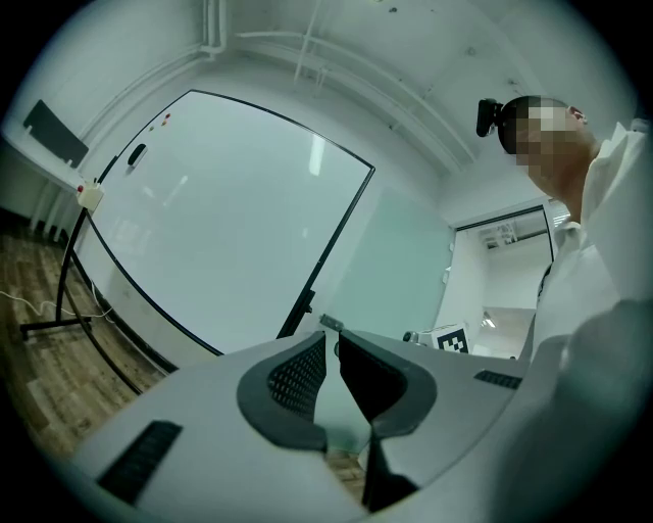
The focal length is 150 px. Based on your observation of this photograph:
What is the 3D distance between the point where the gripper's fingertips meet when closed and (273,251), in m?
0.42

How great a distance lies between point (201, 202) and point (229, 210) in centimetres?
11.2

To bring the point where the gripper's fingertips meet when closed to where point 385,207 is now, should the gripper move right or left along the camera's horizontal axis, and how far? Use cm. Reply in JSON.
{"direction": "right", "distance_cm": 49.7}

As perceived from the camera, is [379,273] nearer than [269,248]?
No

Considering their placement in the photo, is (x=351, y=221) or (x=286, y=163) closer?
(x=286, y=163)

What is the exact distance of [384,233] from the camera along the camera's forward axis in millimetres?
1244

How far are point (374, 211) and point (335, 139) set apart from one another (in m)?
0.90

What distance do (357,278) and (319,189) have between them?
30.16 inches

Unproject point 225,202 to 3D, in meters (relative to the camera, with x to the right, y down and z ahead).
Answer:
(-0.347, -0.194, 0.449)

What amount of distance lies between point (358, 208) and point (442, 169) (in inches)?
67.67

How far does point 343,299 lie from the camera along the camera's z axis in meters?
1.10

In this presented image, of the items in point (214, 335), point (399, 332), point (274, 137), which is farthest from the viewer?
point (399, 332)

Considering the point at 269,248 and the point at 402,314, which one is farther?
the point at 402,314

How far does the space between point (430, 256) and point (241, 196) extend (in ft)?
4.87

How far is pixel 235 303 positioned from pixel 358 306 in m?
0.89

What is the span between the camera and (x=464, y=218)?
123.5 cm

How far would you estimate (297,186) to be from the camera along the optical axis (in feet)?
1.72

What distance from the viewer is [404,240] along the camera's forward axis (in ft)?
4.13

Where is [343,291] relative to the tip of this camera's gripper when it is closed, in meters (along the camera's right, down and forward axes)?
(0.101, 0.180, 1.004)

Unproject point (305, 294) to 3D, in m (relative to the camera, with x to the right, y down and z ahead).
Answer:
(-0.074, 0.113, 0.491)

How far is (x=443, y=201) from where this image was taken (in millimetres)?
1606

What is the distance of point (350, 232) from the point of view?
48.92 inches

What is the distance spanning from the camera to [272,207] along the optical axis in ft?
1.62

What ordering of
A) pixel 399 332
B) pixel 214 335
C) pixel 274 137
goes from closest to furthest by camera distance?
pixel 214 335, pixel 274 137, pixel 399 332

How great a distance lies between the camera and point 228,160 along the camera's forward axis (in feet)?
1.51

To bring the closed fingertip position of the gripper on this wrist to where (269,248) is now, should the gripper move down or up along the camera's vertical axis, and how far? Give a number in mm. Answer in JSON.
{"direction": "up", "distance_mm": 90}

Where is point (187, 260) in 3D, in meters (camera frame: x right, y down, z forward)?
(-0.456, 0.003, 0.396)
